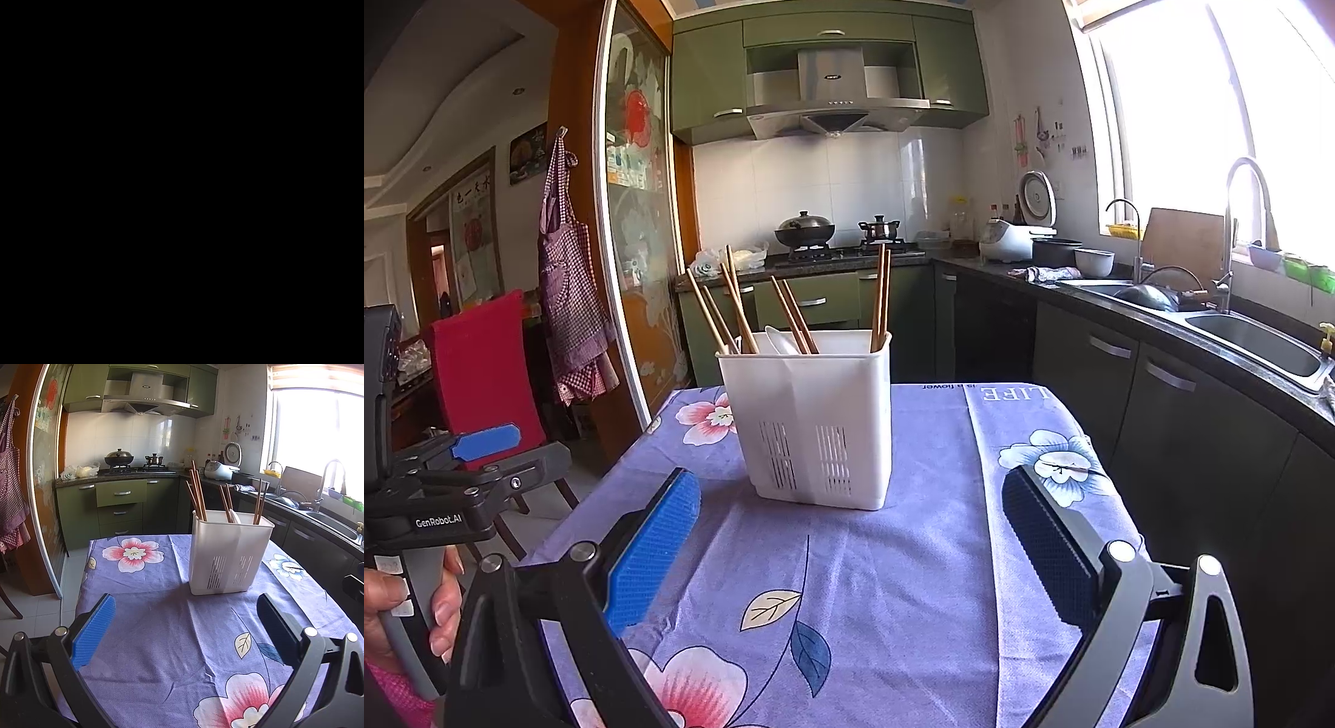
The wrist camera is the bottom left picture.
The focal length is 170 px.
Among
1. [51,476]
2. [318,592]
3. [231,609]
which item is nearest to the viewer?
[231,609]

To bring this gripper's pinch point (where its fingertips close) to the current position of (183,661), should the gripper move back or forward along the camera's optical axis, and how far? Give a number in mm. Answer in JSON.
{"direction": "forward", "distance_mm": 78}

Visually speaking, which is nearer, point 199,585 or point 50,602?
point 199,585

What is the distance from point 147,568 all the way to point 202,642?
21.9 cm

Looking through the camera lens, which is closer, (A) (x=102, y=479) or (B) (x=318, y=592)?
(B) (x=318, y=592)

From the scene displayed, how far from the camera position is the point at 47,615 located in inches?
35.66

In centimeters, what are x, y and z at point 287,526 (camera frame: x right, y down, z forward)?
(55.5, -10.6, 78.3)

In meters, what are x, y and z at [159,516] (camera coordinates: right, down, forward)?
(-0.243, -0.318, 1.850)

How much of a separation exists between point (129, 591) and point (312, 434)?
1.734 metres

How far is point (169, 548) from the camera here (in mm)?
493

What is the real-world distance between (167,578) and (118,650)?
0.639ft

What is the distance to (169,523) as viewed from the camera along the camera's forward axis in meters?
1.956

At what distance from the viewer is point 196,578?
0.310m

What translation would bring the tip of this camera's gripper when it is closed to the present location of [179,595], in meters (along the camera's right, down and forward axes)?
(-0.007, 0.061, 0.202)

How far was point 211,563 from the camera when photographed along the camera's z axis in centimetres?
29.4

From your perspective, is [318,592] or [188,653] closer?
[188,653]

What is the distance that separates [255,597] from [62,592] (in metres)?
1.427

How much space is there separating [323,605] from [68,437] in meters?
2.433

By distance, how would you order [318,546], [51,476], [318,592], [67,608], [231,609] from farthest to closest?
[51,476], [67,608], [318,546], [318,592], [231,609]

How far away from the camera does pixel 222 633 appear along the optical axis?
0.255m

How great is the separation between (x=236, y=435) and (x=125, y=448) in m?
1.317

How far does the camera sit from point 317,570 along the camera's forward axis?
645mm

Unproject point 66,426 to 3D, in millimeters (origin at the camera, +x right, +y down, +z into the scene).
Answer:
(-1328, -1362, 1264)

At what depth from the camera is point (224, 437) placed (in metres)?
1.710

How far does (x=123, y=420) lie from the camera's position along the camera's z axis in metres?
1.590

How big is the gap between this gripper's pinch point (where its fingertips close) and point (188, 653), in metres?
0.153

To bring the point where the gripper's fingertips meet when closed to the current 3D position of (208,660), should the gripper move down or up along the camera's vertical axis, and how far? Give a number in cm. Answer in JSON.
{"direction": "down", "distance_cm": 13.2}
